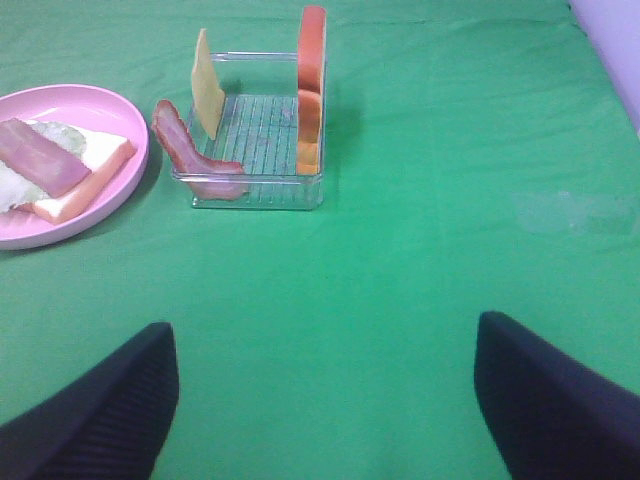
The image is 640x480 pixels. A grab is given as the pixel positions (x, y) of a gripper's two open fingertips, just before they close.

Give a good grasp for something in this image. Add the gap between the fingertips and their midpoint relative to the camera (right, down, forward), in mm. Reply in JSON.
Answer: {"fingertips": [[228, 151], [235, 211]], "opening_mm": 81, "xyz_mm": [-85, -41, 480]}

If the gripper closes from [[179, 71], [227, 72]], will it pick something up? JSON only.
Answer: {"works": true}

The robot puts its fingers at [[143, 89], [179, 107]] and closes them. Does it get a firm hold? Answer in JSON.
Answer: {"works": false, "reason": "misses"}

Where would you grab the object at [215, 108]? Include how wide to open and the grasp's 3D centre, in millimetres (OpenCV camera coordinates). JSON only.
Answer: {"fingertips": [[179, 76], [225, 80]], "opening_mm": 48, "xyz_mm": [-121, -148, 516]}

